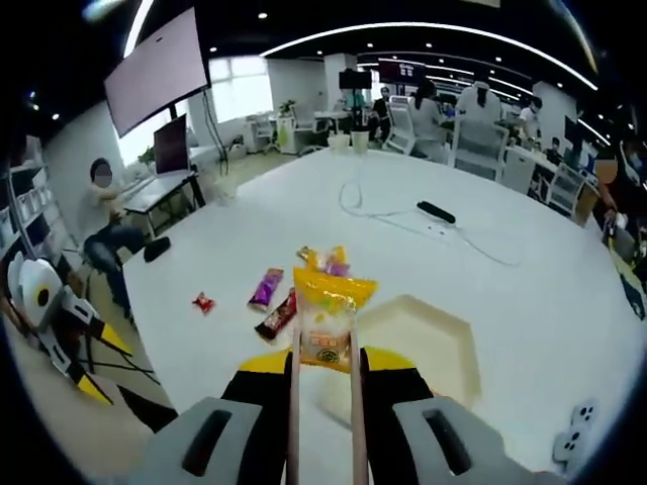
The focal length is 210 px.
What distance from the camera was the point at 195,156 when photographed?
66.84 inches

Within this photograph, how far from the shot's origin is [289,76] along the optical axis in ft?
13.573

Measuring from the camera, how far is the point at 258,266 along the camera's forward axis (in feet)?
1.364

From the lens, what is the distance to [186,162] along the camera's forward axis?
2.094 feet

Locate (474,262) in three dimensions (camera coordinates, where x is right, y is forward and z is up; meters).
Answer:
(0.312, 0.374, -0.026)

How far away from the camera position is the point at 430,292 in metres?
0.334

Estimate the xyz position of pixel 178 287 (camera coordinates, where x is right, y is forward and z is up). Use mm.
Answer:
(-323, 380, -82)

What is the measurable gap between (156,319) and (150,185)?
76.1 centimetres

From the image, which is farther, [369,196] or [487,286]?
[369,196]

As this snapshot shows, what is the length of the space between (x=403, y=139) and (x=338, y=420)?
2.276 meters

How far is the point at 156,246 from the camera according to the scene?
47.1cm

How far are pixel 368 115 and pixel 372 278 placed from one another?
423.7cm

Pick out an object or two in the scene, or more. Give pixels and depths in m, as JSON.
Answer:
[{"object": "cream hexagonal tray", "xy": [421, 340], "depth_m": 0.267}, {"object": "yellow snack packet", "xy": [326, 318], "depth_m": 0.123}]

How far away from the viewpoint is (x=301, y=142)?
11.730 ft

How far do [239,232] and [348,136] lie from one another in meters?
0.784

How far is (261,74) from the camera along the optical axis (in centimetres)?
365.9

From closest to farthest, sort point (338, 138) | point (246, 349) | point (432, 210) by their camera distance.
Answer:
point (246, 349) → point (432, 210) → point (338, 138)

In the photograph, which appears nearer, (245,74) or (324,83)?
(245,74)
